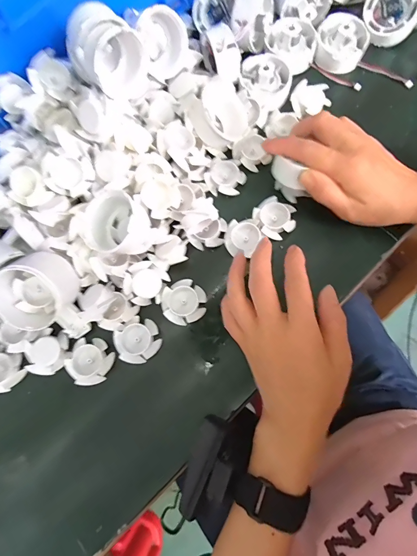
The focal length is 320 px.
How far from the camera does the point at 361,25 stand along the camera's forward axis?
348 mm

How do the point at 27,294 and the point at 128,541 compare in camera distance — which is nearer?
the point at 27,294

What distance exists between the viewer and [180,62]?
0.329 meters

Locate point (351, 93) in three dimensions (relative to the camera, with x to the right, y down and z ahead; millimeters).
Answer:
(158, -205, 359)

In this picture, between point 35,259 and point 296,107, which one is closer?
point 35,259

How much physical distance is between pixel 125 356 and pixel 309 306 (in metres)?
0.165

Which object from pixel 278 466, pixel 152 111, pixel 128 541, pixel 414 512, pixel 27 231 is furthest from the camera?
pixel 128 541

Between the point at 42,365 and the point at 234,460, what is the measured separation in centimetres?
19.0

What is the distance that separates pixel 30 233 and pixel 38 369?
0.124 m

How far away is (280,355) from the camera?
0.247 meters

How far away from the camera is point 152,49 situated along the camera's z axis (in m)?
0.339

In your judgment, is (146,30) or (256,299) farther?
(146,30)

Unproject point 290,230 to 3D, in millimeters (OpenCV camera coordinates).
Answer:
(79, -46, 314)

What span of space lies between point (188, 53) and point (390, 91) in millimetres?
220

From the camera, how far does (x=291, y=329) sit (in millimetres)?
247

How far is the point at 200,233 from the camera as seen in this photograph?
1.067 ft

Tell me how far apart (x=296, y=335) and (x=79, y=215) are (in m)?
0.206

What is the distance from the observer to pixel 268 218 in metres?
0.322

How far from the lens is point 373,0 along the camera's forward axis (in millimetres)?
350

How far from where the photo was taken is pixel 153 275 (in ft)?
0.998

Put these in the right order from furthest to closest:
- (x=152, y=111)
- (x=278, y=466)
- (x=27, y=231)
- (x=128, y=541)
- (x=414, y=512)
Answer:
1. (x=128, y=541)
2. (x=152, y=111)
3. (x=27, y=231)
4. (x=278, y=466)
5. (x=414, y=512)

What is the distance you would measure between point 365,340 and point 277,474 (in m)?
0.309

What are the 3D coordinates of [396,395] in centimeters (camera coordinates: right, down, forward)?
(25.7, 16.1, 44.4)
